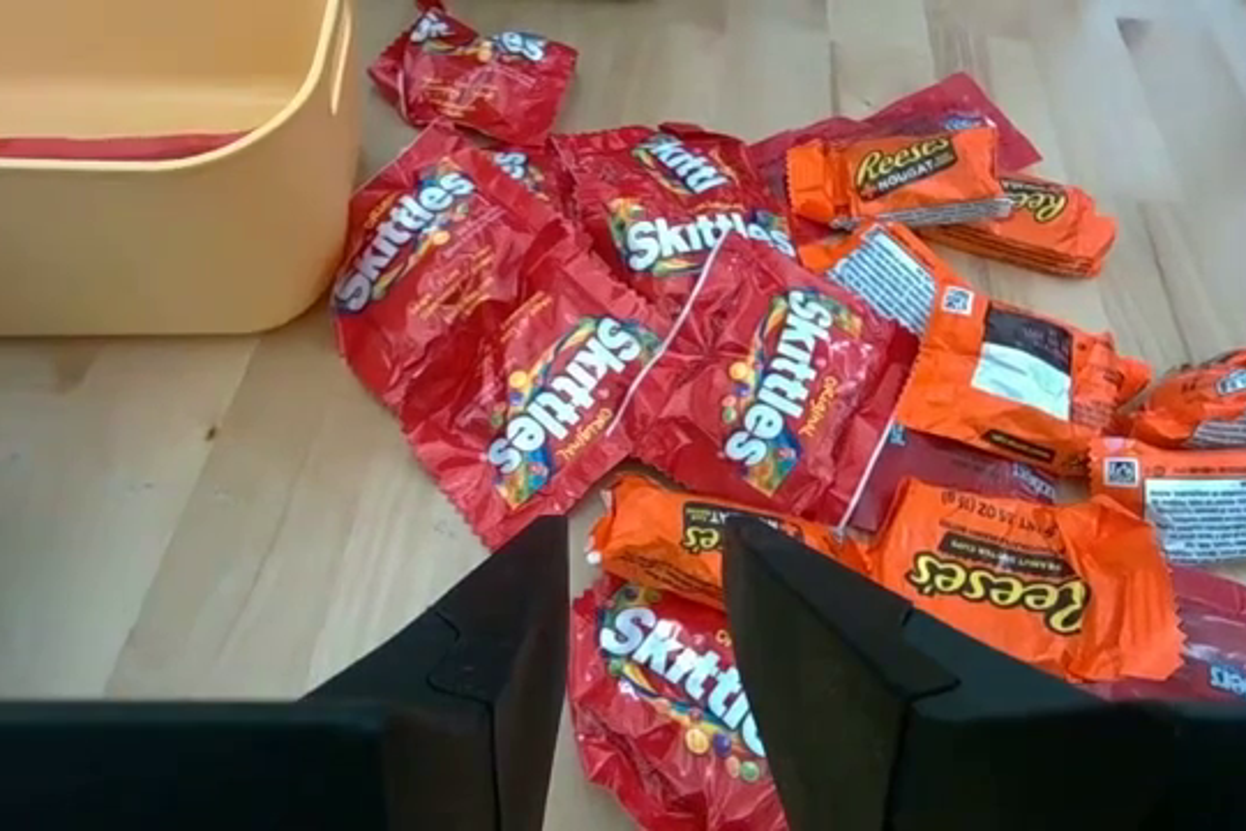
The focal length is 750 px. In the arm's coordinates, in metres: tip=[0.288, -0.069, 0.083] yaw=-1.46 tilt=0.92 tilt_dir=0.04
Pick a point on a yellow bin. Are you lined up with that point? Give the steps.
Yellow bin: at (1, 245)
Spot straight below the gripper: (607, 688)
Gap right in the image: about -0.151 m
Gap up in the image: about 0.091 m
Image right, in the arm's axes = (cos(yaw), sin(yaw)) = (cos(-1.46), sin(-1.46)) = (0.111, -0.994)
Image up, in the arm's axes = (-sin(yaw), cos(yaw)) = (0.994, 0.111)
Move = gap right * image right + gap up * image up = -0.151 * (0.111, -0.994) + 0.091 * (0.994, 0.111) = (0.074, 0.160) m
Target = tip + move = (0.288, -0.069) + (0.074, 0.160) = (0.362, 0.091) m
Length of the move = sqrt(0.074^2 + 0.160^2) = 0.176 m
Lined up (within 0.02 m)? 0.176 >= 0.02, so no
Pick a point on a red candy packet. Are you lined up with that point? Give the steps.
Red candy packet: at (469, 79)
Spot straight below the gripper: (607, 688)
Gap right in the image: about -0.051 m
Gap up in the image: about 0.222 m
Image right, in the arm's axes = (cos(yaw), sin(yaw)) = (cos(-1.46), sin(-1.46)) = (0.111, -0.994)
Image up, in the arm's axes = (-sin(yaw), cos(yaw)) = (0.994, 0.111)
Move = gap right * image right + gap up * image up = -0.051 * (0.111, -0.994) + 0.222 * (0.994, 0.111) = (0.215, 0.075) m
Target = tip + move = (0.288, -0.069) + (0.215, 0.075) = (0.503, 0.006) m
Length of the move = sqrt(0.215^2 + 0.075^2) = 0.228 m
Lined up (within 0.02 m)? 0.228 >= 0.02, so no
